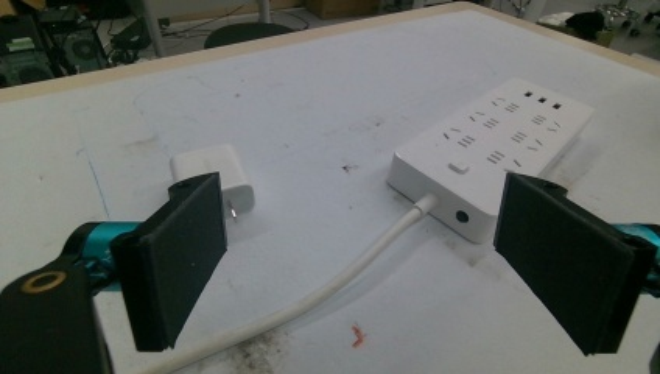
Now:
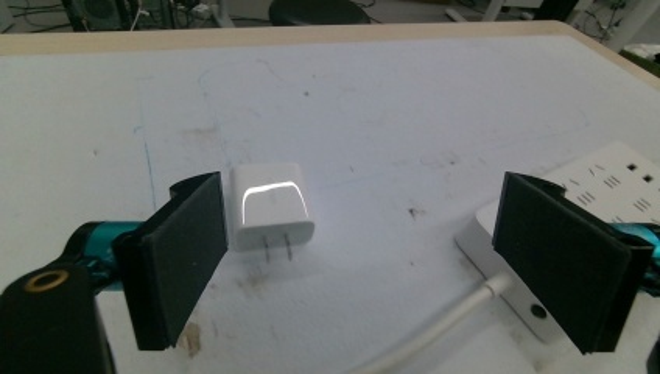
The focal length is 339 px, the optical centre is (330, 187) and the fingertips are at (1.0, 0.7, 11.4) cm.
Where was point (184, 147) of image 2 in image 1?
[127, 157]
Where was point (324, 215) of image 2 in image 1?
[265, 186]
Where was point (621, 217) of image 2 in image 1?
[522, 131]
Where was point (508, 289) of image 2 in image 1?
[434, 206]
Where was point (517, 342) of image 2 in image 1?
[452, 248]
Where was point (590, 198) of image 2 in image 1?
[494, 122]
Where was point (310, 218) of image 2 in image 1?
[247, 183]
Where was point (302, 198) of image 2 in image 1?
[237, 168]
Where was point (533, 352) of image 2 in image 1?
[466, 253]
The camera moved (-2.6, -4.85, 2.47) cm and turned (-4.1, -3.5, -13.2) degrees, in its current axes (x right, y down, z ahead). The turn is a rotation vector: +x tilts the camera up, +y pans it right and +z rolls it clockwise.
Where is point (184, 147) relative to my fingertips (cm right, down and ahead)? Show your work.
Match in image 1: (127, 157)
Lens distortion: small
Corrected for the turn = (127, 157) rotated by (4.1, 3.5, 13.2) degrees = (166, 91)
Disparity in y = 91 - 147 = -56 px
Pixels from centre = 91 - 187 = -96 px
Depth = (focal length * move down - pixels from centre * move ahead) / disparity = (339 * (-4.85) - (-96) * 2.47) / (-56) = (-1644.15 - (-237.12)) / (-56) = -1407.03 / (-56) = 25.1 cm
Right of the camera = (x - centre x) * depth / focal length = (184 - 330) * 25.1 / 339 = -10.8 cm
Down from the camera = (y - centre y) * depth / focal length = (147 - 187) * 25.1 / 339 = -3.0 cm
From the fingertips = (right, down, depth) - fingertips = (-10.8, -3.0, 25.1) - (1.0, 0.7, 11.4) = (-11.8, -3.7, 13.7) cm
Between the fingers? no
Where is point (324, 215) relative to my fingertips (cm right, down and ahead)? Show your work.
Match in image 1: (265, 186)
Lens distortion: small
Corrected for the turn = (265, 186) rotated by (4.1, 3.5, 13.2) degrees = (291, 150)
Disparity in y = 150 - 215 = -65 px
Pixels from centre = 150 - 187 = -37 px
Depth = (focal length * move down - pixels from centre * move ahead) / disparity = (339 * (-4.85) - (-37) * 2.47) / (-65) = (-1644.15 - (-91.39)) / (-65) = -1552.76 / (-65) = 23.9 cm
Right of the camera = (x - centre x) * depth / focal length = (324 - 330) * 23.9 / 339 = -0.4 cm
Down from the camera = (y - centre y) * depth / focal length = (215 - 187) * 23.9 / 339 = 2.0 cm
From the fingertips = (right, down, depth) - fingertips = (-0.4, 2.0, 23.9) - (1.0, 0.7, 11.4) = (-1.4, 1.3, 12.5) cm
Between the fingers? no
